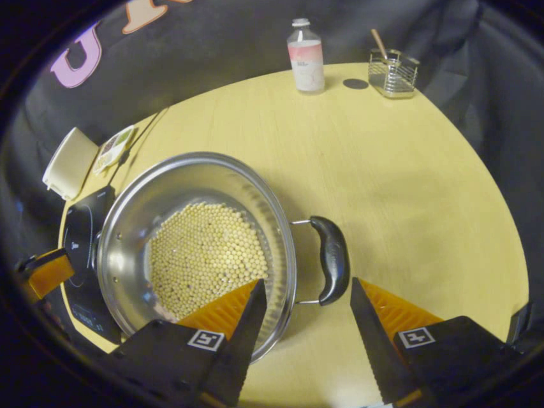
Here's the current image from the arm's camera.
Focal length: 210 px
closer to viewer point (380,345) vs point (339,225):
Point (380,345)
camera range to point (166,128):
17.3 inches
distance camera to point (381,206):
9.0 inches
